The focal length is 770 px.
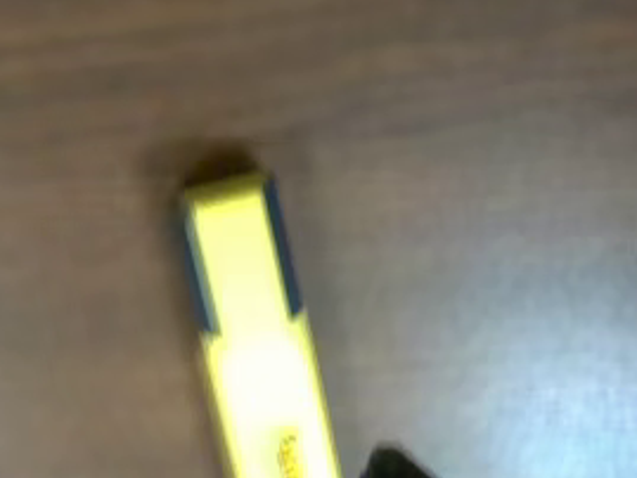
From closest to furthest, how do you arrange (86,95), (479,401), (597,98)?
(86,95), (597,98), (479,401)

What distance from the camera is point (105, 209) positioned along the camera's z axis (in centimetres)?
17.1

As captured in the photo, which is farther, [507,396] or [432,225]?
[507,396]

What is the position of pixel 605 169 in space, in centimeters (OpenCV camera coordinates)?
(6.6, -1.7, 19.3)

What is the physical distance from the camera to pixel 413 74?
17.6 cm

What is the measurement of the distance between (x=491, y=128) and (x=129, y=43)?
0.277ft

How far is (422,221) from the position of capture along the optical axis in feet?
0.62

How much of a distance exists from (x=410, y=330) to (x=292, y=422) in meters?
0.04

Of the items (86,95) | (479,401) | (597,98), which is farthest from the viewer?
(479,401)

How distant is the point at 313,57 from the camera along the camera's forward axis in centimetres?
17.0

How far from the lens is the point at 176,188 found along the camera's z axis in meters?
0.17

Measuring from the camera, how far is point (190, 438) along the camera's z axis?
19.4 centimetres

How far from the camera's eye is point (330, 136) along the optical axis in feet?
0.58

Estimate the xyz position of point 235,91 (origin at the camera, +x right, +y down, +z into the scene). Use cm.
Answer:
(-1.9, -3.3, 16.9)

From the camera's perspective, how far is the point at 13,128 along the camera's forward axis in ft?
0.53

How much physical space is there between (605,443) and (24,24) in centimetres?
18.1

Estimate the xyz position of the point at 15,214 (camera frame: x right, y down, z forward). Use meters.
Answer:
(-0.069, -0.006, 0.166)

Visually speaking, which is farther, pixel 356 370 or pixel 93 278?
pixel 356 370

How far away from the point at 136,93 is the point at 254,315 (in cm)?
5.7

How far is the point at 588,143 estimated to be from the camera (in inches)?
7.48

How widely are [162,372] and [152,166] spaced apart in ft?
0.17

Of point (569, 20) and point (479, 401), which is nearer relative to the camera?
point (569, 20)

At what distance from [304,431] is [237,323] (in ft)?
0.11
